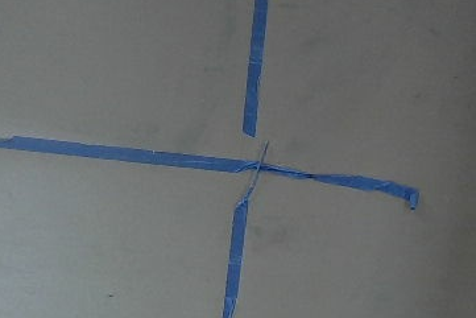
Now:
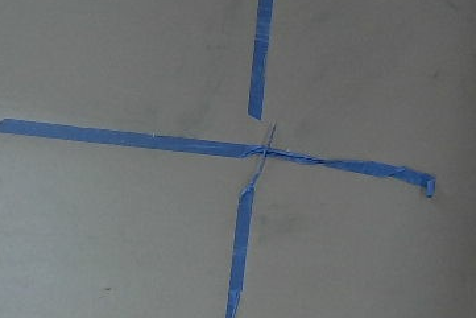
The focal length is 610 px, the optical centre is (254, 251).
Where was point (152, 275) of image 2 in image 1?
[152, 282]
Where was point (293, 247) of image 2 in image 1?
[285, 256]
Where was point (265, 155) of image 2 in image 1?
[259, 169]
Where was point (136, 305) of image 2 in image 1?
[137, 311]
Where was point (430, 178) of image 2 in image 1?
[413, 192]
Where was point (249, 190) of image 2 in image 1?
[244, 203]
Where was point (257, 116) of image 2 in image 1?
[251, 134]
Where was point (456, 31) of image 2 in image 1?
[437, 54]
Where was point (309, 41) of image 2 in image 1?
[299, 64]
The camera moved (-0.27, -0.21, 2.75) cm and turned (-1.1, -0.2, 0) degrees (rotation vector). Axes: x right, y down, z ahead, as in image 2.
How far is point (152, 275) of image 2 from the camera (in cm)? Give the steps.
In image 1: (152, 282)
Lens distortion: small
Corrected for the turn = (152, 282) rotated by (1.1, 0.2, 0) degrees = (154, 270)
Disparity in y = 270 - 275 = -5 px, too small to triangulate
Depth by eye ~ 44.8 cm
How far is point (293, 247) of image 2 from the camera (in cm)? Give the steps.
In image 1: (285, 256)
Lens distortion: small
Corrected for the turn = (285, 256) rotated by (1.1, 0.2, 0) degrees = (287, 244)
Disparity in x = 287 - 293 = -6 px, too small to triangulate
Depth by eye ~ 44.9 cm
